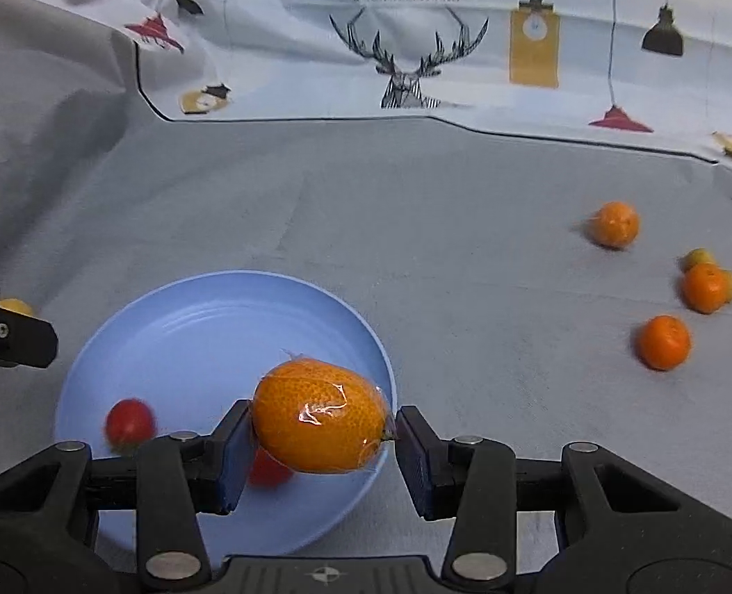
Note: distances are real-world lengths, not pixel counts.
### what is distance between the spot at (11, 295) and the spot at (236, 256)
approx. 186 millimetres

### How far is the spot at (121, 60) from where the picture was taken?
approx. 424 millimetres

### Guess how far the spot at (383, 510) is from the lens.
approx. 250 millimetres

